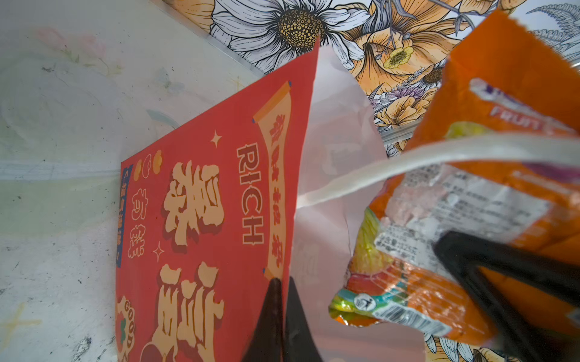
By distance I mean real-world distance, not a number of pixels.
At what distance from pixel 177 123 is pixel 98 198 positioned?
0.143 m

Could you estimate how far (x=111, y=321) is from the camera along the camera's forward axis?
225 mm

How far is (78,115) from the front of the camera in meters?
0.245

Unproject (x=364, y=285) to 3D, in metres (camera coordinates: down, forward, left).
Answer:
(0.058, 0.114, -0.046)

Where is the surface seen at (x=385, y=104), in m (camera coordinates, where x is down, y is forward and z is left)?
(-0.213, 0.658, -0.334)

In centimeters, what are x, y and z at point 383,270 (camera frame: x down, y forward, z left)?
(4.9, 11.1, -5.5)

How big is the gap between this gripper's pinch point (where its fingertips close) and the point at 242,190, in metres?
0.049

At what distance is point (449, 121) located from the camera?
0.304 ft

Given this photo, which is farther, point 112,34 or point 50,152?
point 112,34

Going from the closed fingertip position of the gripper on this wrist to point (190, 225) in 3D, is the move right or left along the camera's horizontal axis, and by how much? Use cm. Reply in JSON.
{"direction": "left", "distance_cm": 6.0}

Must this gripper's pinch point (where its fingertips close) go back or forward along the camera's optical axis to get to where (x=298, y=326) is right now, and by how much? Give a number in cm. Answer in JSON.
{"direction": "back", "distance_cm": 2.9}

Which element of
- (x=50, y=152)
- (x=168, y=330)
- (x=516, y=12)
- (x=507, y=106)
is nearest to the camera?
(x=507, y=106)

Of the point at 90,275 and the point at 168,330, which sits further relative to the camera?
the point at 90,275

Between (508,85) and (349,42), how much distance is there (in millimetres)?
453

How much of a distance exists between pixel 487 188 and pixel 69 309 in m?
0.349

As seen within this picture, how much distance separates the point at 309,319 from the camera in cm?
26.4

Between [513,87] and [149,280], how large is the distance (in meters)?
0.248

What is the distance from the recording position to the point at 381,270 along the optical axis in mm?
111

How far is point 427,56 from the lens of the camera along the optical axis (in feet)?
1.636

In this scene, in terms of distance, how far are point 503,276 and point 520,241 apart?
19mm

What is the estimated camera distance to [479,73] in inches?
3.47

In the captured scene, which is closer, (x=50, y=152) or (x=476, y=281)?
(x=476, y=281)

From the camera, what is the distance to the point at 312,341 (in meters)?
0.061

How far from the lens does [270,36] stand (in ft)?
1.457

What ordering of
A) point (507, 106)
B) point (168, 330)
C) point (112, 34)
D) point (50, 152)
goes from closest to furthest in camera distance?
1. point (507, 106)
2. point (168, 330)
3. point (50, 152)
4. point (112, 34)

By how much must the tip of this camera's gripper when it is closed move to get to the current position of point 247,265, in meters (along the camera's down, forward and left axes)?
(-0.010, 0.004, 0.016)
